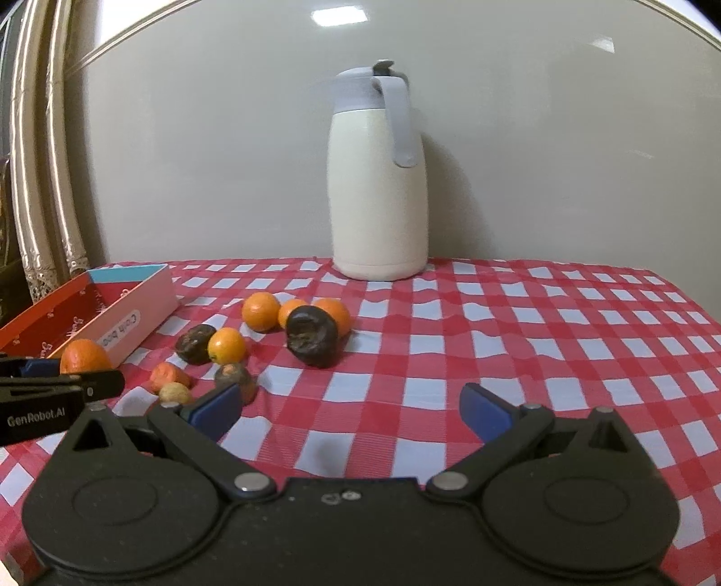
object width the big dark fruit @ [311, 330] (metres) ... 0.04
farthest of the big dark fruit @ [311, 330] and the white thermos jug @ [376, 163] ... white thermos jug
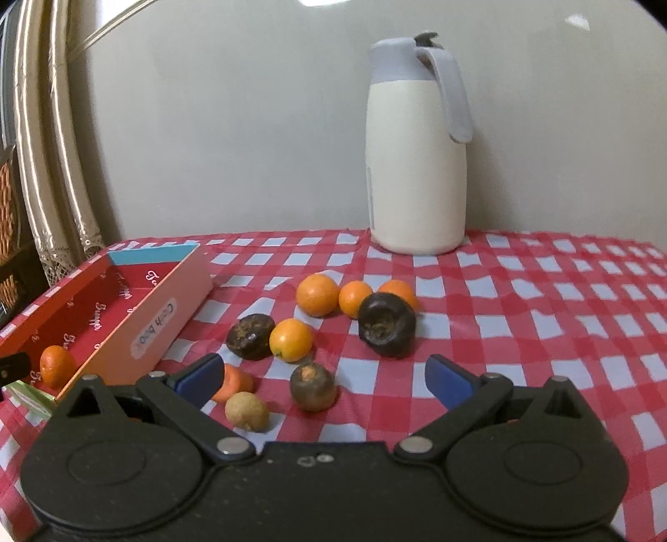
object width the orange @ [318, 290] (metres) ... 0.04
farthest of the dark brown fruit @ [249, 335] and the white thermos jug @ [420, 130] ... white thermos jug
